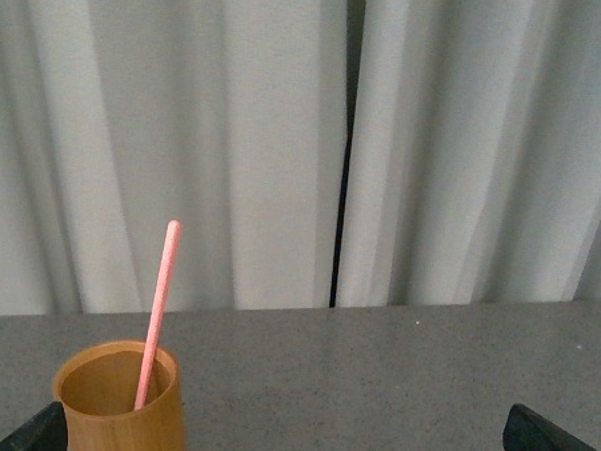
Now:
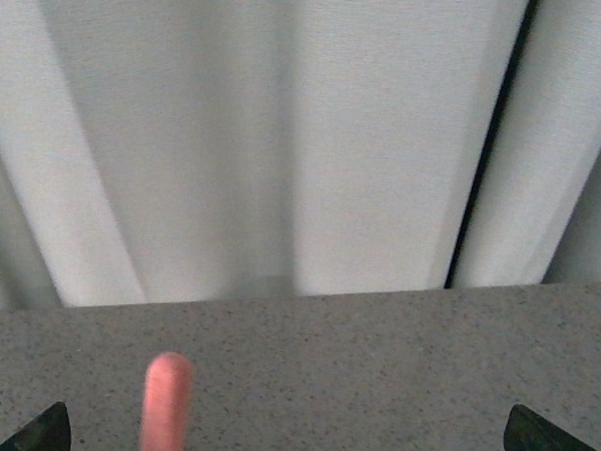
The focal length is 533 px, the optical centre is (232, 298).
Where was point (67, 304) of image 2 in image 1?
[91, 311]
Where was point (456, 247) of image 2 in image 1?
[331, 282]
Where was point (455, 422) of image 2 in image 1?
[317, 361]
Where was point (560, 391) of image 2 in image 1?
[379, 349]
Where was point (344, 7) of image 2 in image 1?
[252, 143]
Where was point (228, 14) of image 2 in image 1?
[198, 145]
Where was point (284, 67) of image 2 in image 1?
[226, 171]
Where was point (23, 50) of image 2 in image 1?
[98, 154]
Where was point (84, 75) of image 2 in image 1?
[126, 167]
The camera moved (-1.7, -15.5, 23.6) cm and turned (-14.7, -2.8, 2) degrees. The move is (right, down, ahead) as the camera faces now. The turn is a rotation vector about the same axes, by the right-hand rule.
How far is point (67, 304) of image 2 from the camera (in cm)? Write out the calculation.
Same point in image 1: (91, 311)
Lens distortion: small
Without the rotation = (91, 311) rotated by (14.7, 2.8, -2) degrees = (114, 177)
Shift in y = 177 - 304 = -127 px
Pixels from centre = 177 - 298 = -121 px
Depth = (focal length · move down - pixels from centre · move ahead) / shift = (533 · (-15.5) - (-121) · 23.6) / (-127) = (-8261.5 - (-2855.6)) / (-127) = -5405.9 / (-127) = 42.6 cm
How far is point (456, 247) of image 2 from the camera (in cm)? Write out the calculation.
Same point in image 1: (331, 282)
Lens distortion: small
Without the rotation = (331, 282) rotated by (14.7, 2.8, -2) degrees = (360, 136)
Shift in y = 136 - 247 = -111 px
Pixels from centre = 136 - 298 = -162 px
Depth = (focal length · move down - pixels from centre · move ahead) / shift = (533 · (-15.5) - (-162) · 23.6) / (-111) = (-8261.5 - (-3823.2)) / (-111) = -4438.3 / (-111) = 40.0 cm
